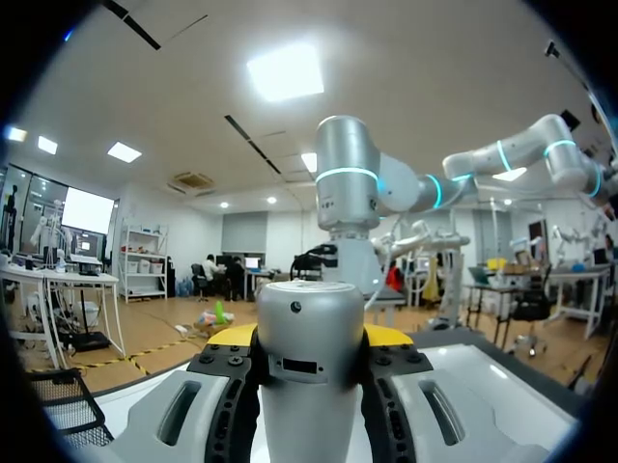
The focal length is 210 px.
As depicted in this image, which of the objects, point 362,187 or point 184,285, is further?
point 184,285

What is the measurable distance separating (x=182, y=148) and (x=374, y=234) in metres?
4.520

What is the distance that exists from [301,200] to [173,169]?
2.978 meters

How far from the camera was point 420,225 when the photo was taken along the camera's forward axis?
1.274 m

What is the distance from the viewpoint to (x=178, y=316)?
262.8 cm

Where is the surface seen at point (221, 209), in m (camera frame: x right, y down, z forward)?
(-2.615, -0.817, 5.370)

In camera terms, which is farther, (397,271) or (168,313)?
(397,271)

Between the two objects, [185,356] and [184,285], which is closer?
[185,356]

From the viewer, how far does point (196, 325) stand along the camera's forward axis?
1997 millimetres

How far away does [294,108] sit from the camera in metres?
1.957

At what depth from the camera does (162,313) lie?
257.0 cm

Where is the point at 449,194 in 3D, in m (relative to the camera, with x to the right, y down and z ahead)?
(0.352, -0.115, 0.438)

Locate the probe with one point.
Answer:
(311,370)

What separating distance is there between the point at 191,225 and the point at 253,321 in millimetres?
3448

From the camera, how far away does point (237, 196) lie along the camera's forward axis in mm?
4457

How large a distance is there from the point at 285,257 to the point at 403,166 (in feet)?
16.866

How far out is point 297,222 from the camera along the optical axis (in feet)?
17.764

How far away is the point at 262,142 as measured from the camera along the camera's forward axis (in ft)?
8.584
